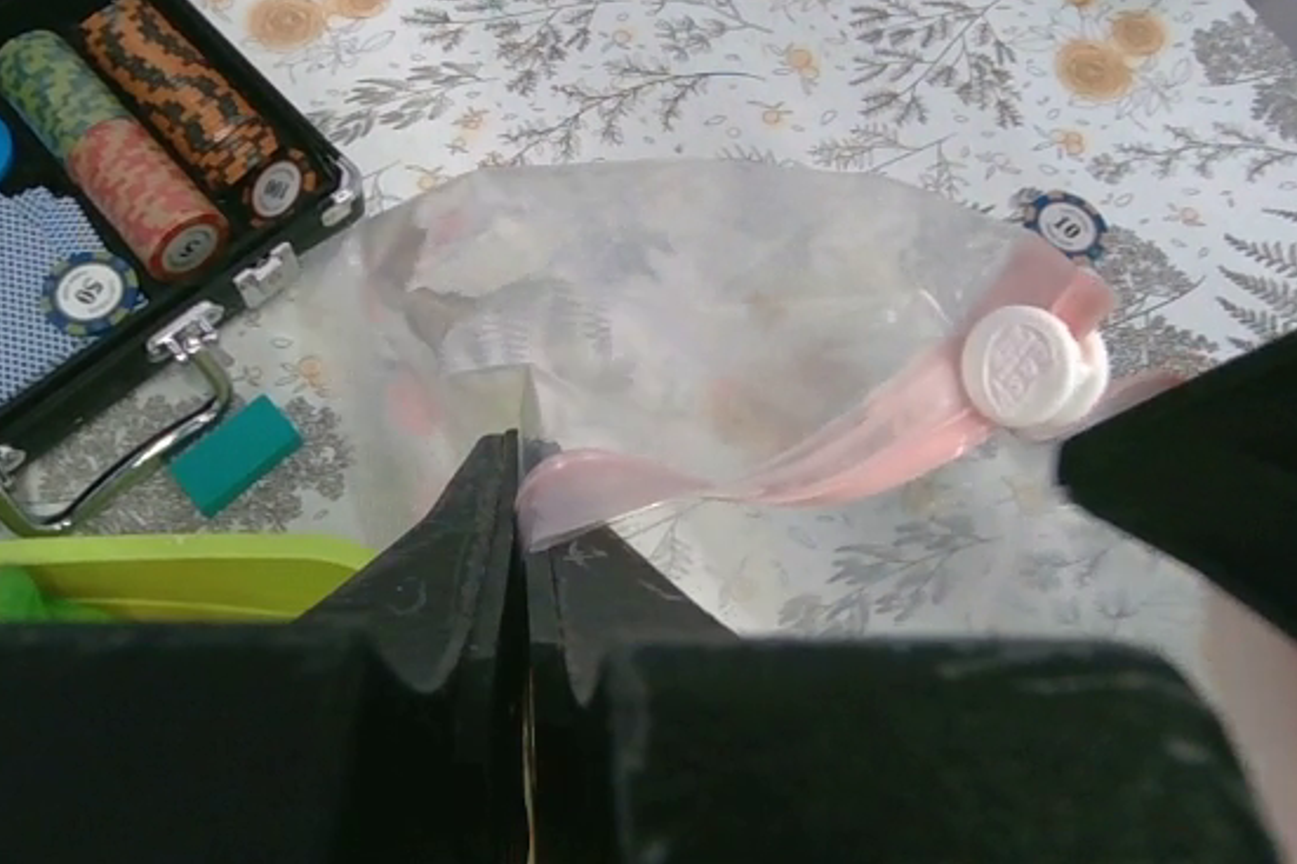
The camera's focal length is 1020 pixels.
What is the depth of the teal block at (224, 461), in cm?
41.0
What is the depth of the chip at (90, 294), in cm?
41.9
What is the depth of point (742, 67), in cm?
52.7
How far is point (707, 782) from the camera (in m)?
0.031
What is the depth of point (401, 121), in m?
0.507
